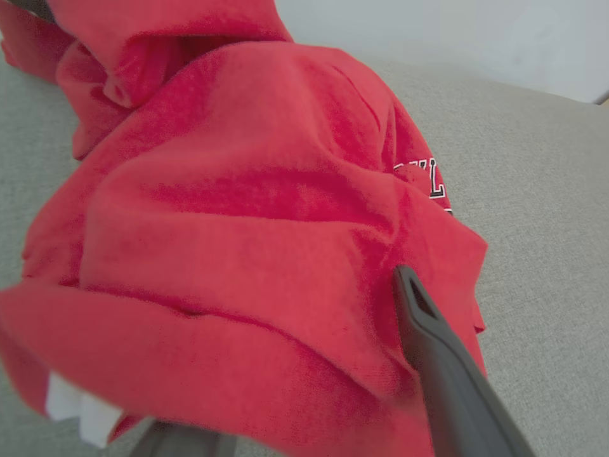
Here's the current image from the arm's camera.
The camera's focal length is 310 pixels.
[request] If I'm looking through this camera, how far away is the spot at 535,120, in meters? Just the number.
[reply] 0.290
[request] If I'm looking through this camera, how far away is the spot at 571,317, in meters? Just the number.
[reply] 0.173
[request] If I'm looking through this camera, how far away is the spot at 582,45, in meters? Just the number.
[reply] 0.572
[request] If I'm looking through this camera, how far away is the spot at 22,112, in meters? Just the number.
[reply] 0.205
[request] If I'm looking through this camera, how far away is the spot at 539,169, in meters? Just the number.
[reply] 0.246
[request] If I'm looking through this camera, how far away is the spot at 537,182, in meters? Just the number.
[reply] 0.235
